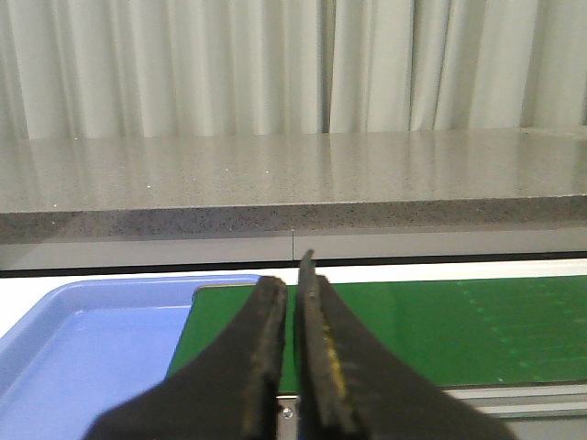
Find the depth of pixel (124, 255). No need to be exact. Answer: ~63 centimeters
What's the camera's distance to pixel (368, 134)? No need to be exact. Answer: ~115 centimeters
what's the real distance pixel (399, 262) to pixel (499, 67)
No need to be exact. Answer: ~76 centimeters
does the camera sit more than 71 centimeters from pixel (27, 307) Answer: nope
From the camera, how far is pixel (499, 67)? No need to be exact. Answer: ~115 centimeters
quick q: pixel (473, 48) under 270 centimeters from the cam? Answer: yep
